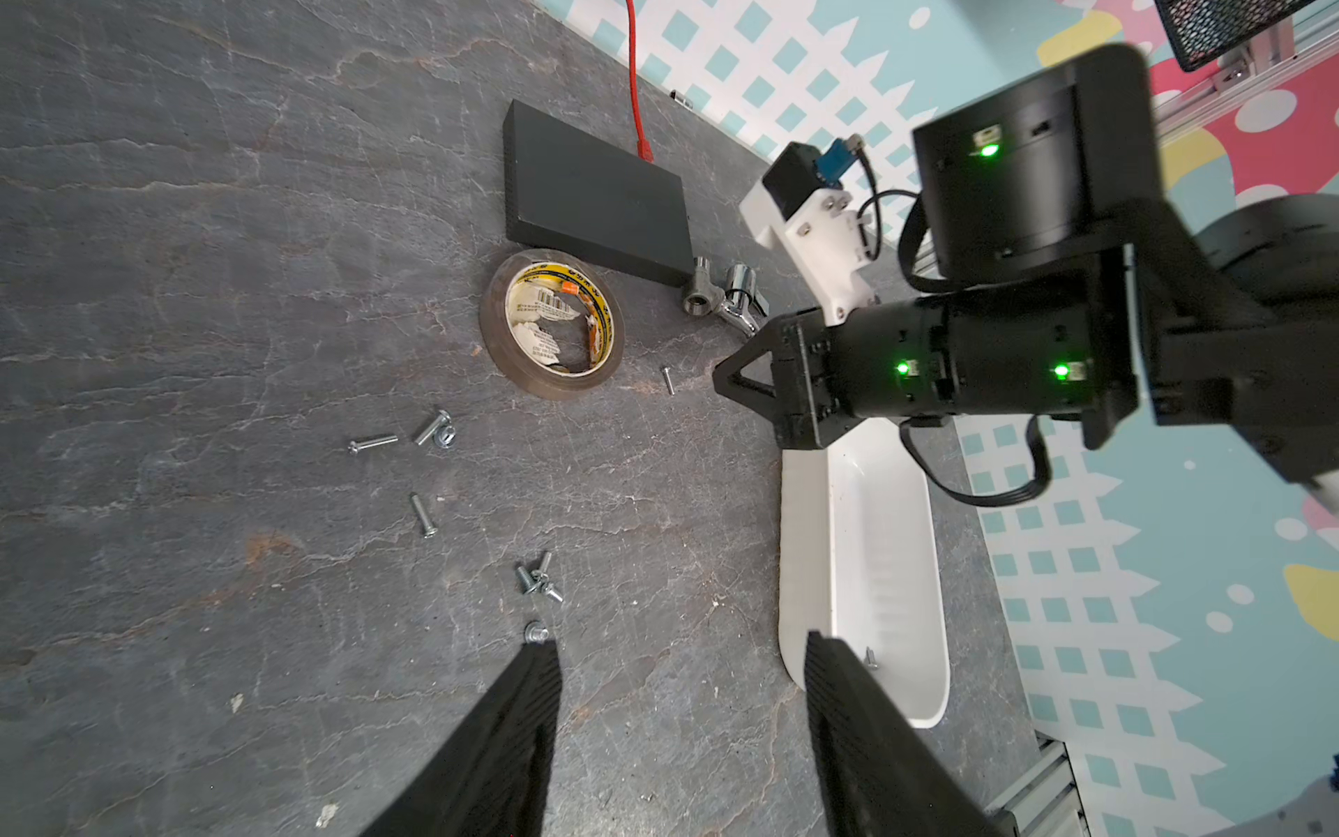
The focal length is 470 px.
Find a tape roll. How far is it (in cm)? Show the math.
Position in the image: (541, 277)
Edges: (492, 358), (608, 288)
Size in pixels = √((608 − 492)² + (358 − 288)²) = 135 px
True size ≈ 9.8 cm
Distance = focal length × true size ÷ size in pixels = 470 × 9.8 ÷ 135 = 34.1 cm
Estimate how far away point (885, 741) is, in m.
0.066
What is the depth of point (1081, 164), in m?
0.151
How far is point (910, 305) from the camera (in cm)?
22.8
